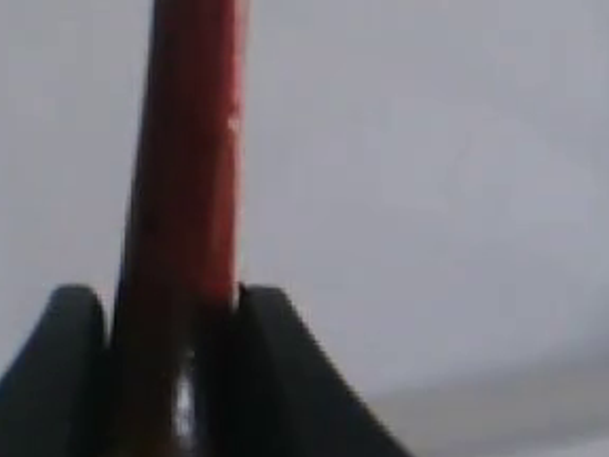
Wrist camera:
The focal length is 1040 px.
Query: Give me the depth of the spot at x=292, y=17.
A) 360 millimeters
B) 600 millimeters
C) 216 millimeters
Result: C) 216 millimeters
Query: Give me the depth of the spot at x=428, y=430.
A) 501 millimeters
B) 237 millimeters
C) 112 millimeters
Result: B) 237 millimeters
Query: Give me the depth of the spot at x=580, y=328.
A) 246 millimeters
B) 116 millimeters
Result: A) 246 millimeters
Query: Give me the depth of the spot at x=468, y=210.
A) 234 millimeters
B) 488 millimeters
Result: A) 234 millimeters
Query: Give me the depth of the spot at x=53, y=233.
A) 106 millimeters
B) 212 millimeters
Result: B) 212 millimeters
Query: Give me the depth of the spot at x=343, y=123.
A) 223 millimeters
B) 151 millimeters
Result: A) 223 millimeters
